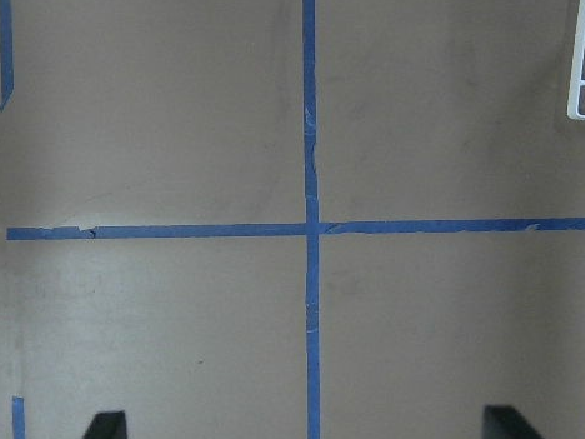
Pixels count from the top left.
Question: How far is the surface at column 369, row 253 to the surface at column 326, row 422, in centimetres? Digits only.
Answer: 14.6

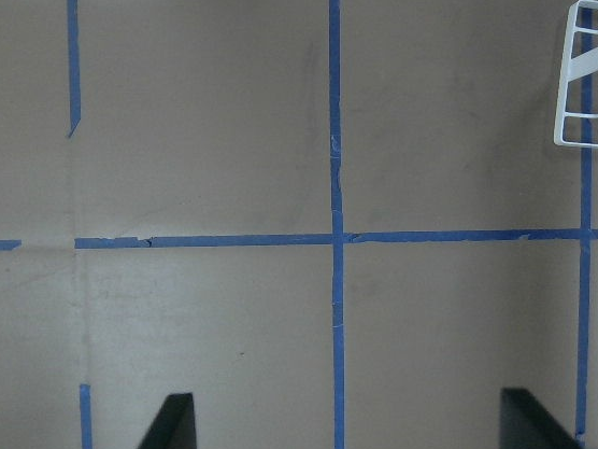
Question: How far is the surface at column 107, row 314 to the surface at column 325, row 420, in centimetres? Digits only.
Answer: 23.5

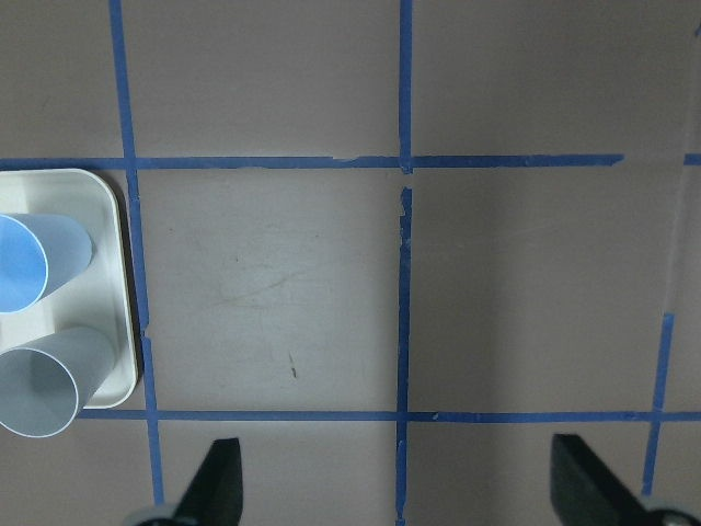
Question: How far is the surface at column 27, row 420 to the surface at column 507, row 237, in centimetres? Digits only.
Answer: 43.2

